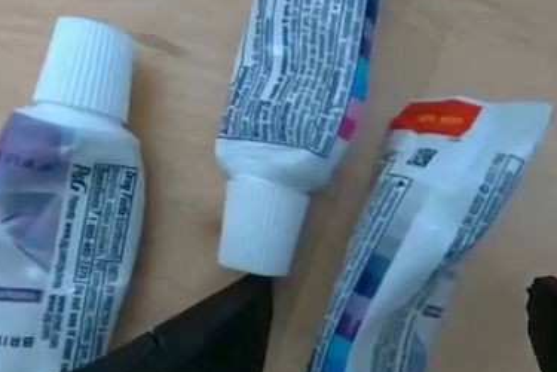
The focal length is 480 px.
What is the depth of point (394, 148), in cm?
9.2
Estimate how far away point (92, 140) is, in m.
0.09
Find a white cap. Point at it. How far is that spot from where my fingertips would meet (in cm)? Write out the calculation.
Where the fingertips would meet: pixel (395, 292), depth: about 10.9 cm
White cap: pixel (83, 82), depth: about 8.7 cm
Ahead = object depth - fingertip depth = 8.7 - 10.9 = -2.2 cm
Right of the fingertips: about -5.9 cm
Down from the fingertips: about -4.2 cm
Straight-line distance = sqrt(ahead^2 + right^2 + down^2) = sqrt((-2.2)^2 + (-5.9)^2 + (-4.2)^2) = 7.6 cm
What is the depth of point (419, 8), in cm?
9.8
